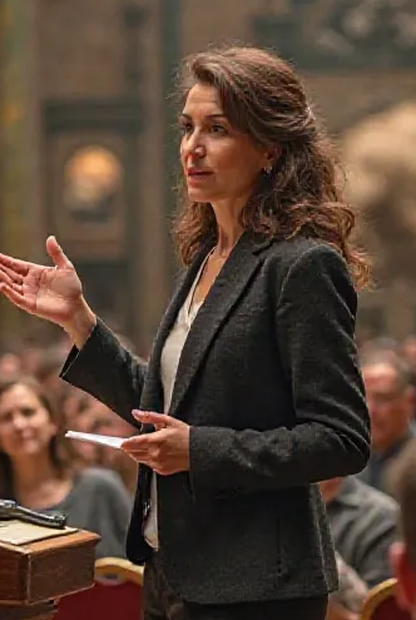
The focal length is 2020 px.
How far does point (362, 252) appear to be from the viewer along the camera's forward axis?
4.08 m

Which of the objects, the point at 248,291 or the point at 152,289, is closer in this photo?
the point at 248,291

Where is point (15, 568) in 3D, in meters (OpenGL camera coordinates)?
(-0.37, -0.50, -3.91)

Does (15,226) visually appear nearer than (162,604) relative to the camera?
No

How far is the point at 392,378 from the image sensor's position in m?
8.22

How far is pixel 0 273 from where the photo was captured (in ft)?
13.9

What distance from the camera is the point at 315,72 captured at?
82.1 ft

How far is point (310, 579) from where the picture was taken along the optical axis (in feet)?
12.2

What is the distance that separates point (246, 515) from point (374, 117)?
21.5 metres

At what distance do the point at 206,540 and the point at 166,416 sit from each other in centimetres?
24

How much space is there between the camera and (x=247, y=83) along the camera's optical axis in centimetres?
387

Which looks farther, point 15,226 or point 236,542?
point 15,226

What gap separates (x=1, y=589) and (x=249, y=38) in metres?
21.6

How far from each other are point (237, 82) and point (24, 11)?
2031cm

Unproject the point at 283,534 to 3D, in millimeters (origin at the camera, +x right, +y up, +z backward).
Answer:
(140, -416, -3747)

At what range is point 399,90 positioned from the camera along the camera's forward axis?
24944 mm

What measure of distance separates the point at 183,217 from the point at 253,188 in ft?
1.14

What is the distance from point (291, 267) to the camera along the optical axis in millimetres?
3758

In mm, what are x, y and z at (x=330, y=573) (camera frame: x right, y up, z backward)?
(228, -492, -3779)

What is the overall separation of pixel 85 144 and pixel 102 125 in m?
0.32

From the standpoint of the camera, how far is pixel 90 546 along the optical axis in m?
4.24
